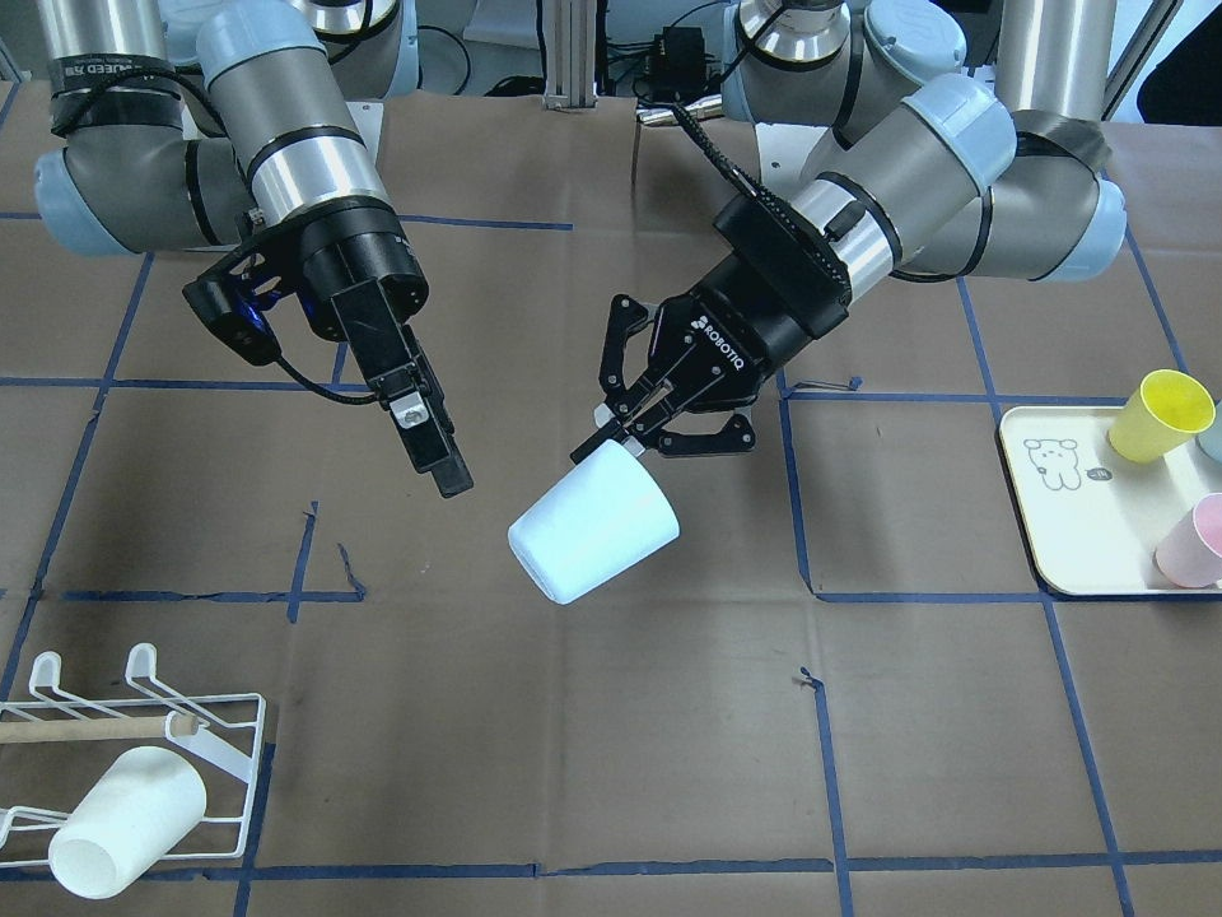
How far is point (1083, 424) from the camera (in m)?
0.978
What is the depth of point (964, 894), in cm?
73.9
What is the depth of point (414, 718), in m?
0.788
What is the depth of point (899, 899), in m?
0.737
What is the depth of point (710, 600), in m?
0.861
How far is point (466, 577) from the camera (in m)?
0.863
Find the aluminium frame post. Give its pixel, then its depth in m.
(569, 26), 1.092 m
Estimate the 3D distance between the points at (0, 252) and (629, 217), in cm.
73.8
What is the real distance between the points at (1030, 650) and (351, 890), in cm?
64.4
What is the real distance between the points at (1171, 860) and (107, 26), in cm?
104.7
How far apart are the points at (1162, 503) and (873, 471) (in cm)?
30.6
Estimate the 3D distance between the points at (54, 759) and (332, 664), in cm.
23.6
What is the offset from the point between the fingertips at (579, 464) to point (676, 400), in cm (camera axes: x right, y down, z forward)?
6.0, -3.9, -1.6
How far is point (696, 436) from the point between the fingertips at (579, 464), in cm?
7.5
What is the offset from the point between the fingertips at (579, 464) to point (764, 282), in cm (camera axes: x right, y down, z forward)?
11.1, -10.7, -3.1
